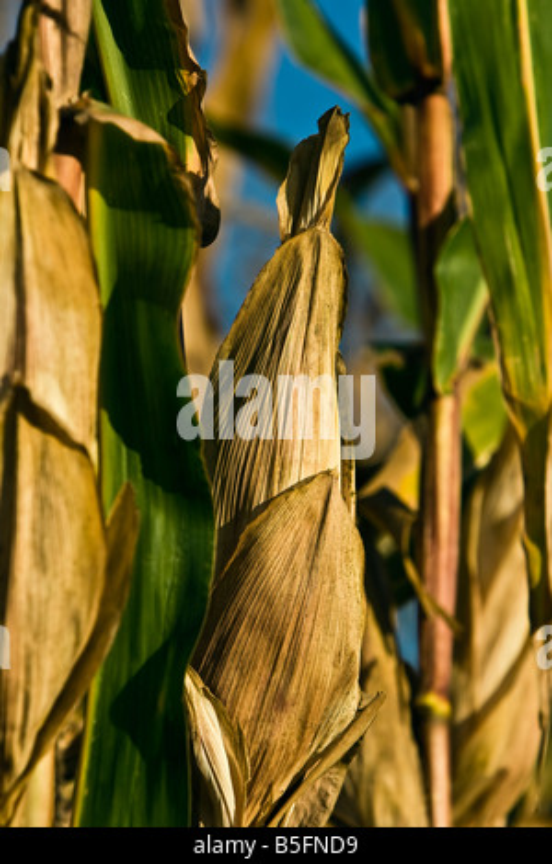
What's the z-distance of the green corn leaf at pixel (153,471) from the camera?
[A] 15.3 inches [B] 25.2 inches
[B]
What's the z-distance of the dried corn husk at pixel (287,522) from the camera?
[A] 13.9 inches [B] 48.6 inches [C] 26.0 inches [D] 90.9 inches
[C]
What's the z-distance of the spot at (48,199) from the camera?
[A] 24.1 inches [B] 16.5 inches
[A]
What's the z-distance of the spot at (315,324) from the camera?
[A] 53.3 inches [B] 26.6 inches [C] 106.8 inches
[B]
